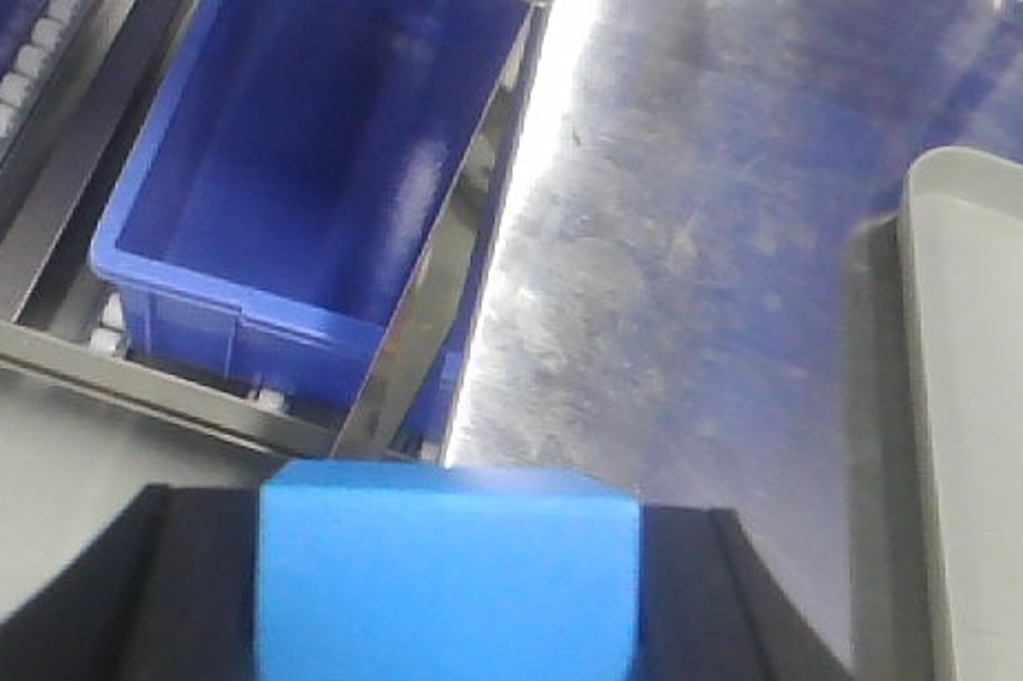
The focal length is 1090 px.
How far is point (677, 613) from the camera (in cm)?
9.9
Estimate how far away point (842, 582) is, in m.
0.298
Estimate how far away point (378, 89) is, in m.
1.097
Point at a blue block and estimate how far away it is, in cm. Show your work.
Position in the image: (447, 613)
Edge pixels: (261, 670), (625, 676)
Apparent size = √((625 - 261)² + (676 - 670)²) = 364 px
Real size ≈ 3.2 cm
Depth = focal length · real size / apparent size = 1090 · 3.2 / 364 = 9.6 cm
